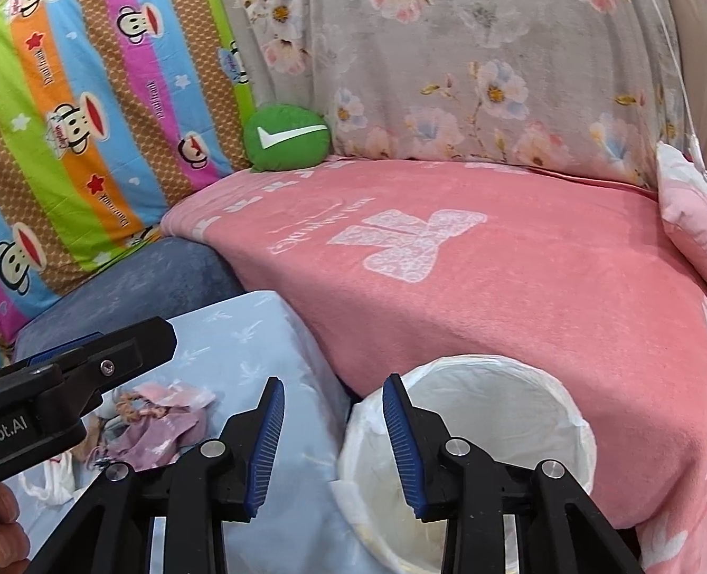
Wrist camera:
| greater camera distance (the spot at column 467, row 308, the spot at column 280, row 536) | spot at column 467, row 308 |
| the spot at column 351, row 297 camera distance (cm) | 48.2 |
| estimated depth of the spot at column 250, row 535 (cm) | 21.9 |
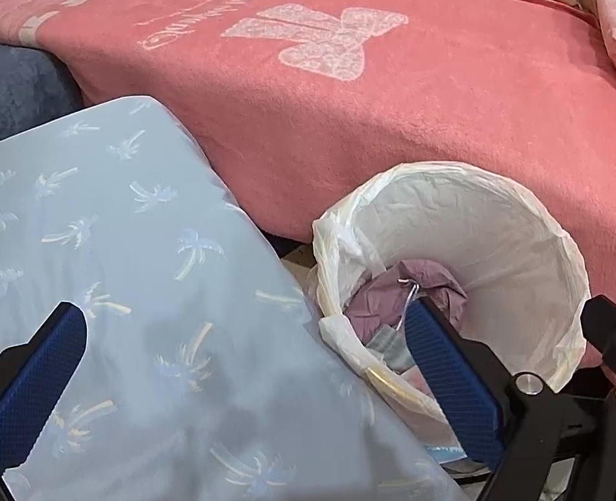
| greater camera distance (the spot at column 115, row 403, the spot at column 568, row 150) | spot at column 568, row 150 |
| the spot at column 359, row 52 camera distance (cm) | 46.9 |
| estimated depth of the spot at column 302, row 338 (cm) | 27.4 |
